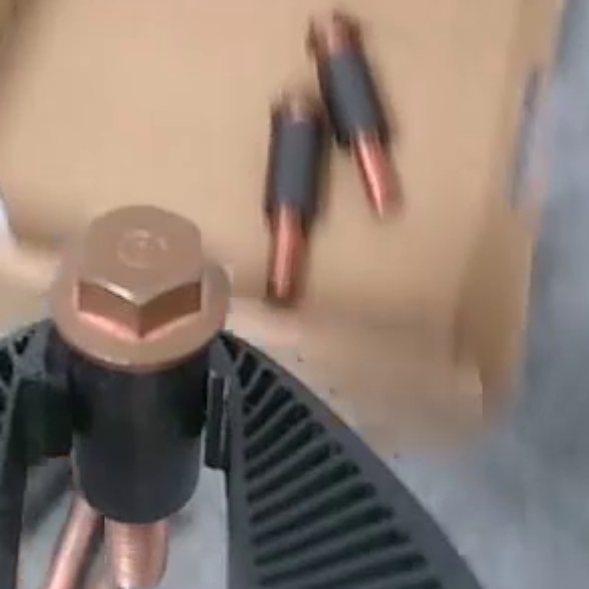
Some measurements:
The estimated width of the copper hex bolt @ (350, 91) is 17 millimeters.
The camera's distance to the box comes out to 346 millimeters.
